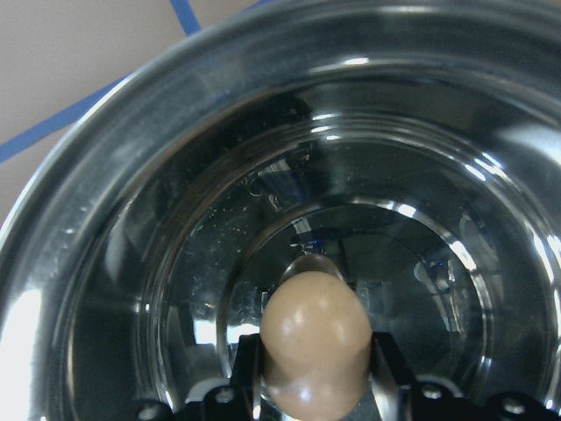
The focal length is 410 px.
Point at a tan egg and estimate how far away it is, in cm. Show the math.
Position in the image: (315, 343)
Edges: (260, 337), (371, 337)
Span in pixels = 371 − 260 = 111 px
Physical span ≈ 3.8 cm
Distance from the camera = focal length × physical span / span in pixels = 410 × 3.8 / 111 = 14.0 cm
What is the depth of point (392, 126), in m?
0.168
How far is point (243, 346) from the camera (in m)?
0.135
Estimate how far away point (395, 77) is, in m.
0.134
